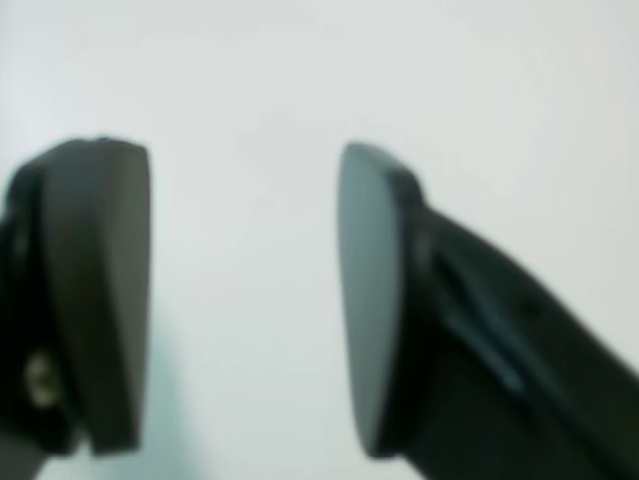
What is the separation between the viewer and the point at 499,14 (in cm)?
22.4

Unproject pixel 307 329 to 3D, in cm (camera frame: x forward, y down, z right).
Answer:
(18.2, 2.2, -0.4)

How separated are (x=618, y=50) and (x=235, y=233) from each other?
11.9 centimetres

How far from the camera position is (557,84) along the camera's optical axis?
0.213 m

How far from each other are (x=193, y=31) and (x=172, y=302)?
3.54 inches

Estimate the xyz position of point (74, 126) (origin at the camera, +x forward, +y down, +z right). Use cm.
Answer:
(21.1, -3.3, -7.2)

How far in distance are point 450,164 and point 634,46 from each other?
6.4 centimetres

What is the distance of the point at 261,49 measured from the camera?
0.223m

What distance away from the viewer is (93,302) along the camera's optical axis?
0.275 ft

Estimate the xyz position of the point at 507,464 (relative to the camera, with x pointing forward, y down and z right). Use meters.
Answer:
(0.076, 0.022, 0.018)

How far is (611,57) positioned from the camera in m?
0.216

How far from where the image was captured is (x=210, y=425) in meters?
0.171

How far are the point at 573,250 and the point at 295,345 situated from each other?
2.87 inches

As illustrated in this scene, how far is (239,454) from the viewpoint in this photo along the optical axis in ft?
0.552

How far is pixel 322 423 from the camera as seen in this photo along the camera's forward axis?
0.563ft

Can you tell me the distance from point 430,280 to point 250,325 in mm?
102

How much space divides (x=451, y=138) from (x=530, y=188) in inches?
0.97

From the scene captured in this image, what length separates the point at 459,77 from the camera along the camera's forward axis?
0.215 meters
